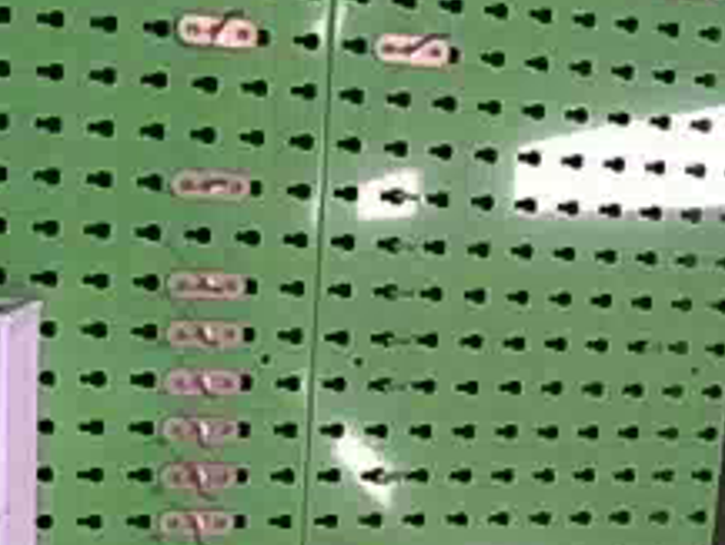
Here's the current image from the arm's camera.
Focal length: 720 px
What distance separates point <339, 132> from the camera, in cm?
74.7
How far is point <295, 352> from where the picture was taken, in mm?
746
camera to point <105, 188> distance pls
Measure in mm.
685
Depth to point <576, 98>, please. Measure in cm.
81.7
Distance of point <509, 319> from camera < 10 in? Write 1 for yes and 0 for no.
0
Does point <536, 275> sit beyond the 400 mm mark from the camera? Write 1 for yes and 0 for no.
1
